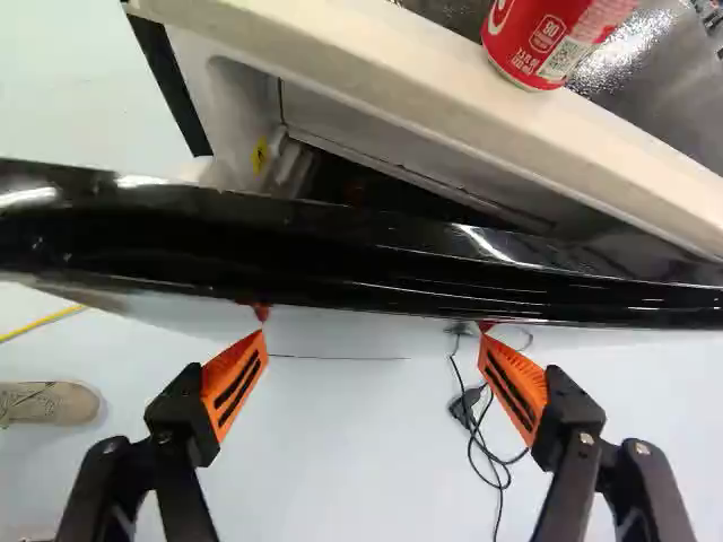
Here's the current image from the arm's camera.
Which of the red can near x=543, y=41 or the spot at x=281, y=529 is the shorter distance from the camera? That would be the red can near x=543, y=41.
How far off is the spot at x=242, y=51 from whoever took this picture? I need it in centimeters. I'd say 14.2 cm.
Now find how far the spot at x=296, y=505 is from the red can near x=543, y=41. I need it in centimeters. Estimated: 97.2 cm.
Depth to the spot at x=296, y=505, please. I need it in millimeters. Around 718 mm.
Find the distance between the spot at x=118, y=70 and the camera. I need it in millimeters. 920 mm or so.
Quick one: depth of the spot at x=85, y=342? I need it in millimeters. The depth is 687 mm.
